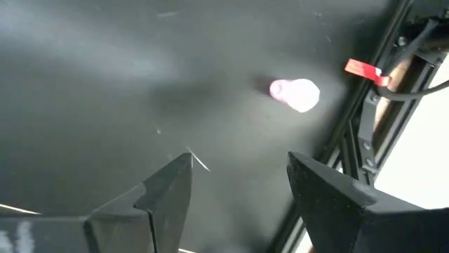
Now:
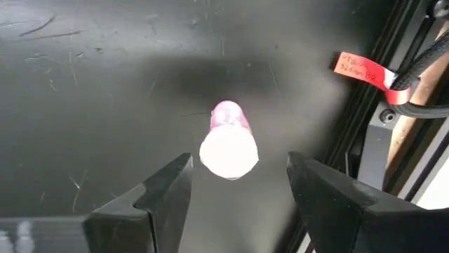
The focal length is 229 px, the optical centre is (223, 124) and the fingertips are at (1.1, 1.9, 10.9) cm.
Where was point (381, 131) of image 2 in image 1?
[370, 105]
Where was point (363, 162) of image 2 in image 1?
[361, 127]
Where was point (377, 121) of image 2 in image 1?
[368, 100]
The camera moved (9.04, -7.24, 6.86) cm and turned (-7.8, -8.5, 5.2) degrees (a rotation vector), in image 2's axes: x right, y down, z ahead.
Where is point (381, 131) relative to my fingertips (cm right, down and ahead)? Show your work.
Same point in image 1: (370, 105)
Lens distortion: small
With the camera's turn undone = (370, 105) rotated by (7.8, 8.5, -5.2) degrees = (424, 52)
Shift in y = 52 - 131 = -79 px
Pixels from centre = 52 - 124 = -72 px
Depth = (focal length * move down - pixels from centre * move ahead) / shift = (229 * (-7.24) - (-72) * 6.86) / (-79) = (-1657.96 - (-493.92)) / (-79) = -1164.04 / (-79) = 14.7 cm
Right of the camera ≈ 10.3 cm
Down from the camera ≈ 0.4 cm
From the fingertips = (right, down, depth) - fingertips = (10.3, 0.4, 14.7) - (1.1, 1.9, 10.9) = (9.2, -1.5, 3.8) cm
Would the fingertips close on that exact spot? no
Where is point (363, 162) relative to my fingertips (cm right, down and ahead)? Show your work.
Same point in image 1: (361, 127)
Lens distortion: small
With the camera's turn undone = (361, 127) rotated by (7.8, 8.5, -5.2) degrees = (413, 78)
Shift in y = 78 - 162 = -84 px
Pixels from centre = 78 - 124 = -46 px
Depth = (focal length * move down - pixels from centre * move ahead) / shift = (229 * (-7.24) - (-46) * 6.86) / (-84) = (-1657.96 - (-315.56)) / (-84) = -1342.4 / (-84) = 16.0 cm
Right of the camera = (x - centre x) * depth / focal length = (363 - 223) * 16.0 / 229 = 9.8 cm
Down from the camera = (y - centre y) * depth / focal length = (162 - 124) * 16.0 / 229 = 2.7 cm
From the fingertips = (right, down, depth) - fingertips = (9.8, 2.7, 16.0) - (1.1, 1.9, 10.9) = (8.7, 0.8, 5.1) cm
Would the fingertips close on that exact spot? no
